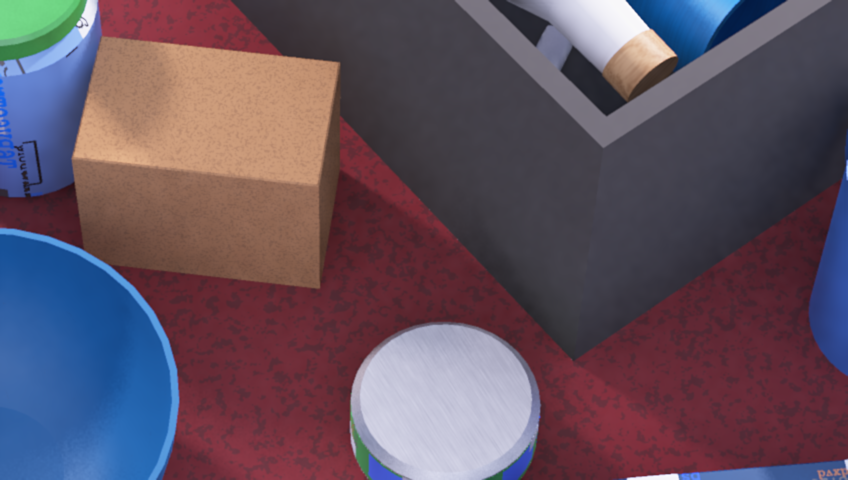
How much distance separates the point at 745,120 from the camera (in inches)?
47.32

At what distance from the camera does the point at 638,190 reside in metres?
1.179

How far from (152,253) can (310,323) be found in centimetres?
8.1

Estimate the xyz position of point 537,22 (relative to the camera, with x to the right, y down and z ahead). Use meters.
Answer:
(0.058, -0.110, 1.375)

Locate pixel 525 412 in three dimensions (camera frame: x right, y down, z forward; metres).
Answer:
(0.045, 0.077, 1.209)

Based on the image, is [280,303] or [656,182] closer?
[656,182]

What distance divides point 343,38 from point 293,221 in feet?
0.335

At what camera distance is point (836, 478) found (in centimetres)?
119.2

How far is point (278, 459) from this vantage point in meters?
1.232

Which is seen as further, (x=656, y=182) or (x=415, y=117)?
(x=415, y=117)

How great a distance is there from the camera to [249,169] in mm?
1218

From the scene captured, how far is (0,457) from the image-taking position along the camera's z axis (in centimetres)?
122.4

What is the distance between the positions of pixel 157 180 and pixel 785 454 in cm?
31.3

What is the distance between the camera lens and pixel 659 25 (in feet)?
4.108

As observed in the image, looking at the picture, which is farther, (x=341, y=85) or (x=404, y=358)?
(x=341, y=85)

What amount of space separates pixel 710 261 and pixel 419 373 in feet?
0.538

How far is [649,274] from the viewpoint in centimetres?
125.3
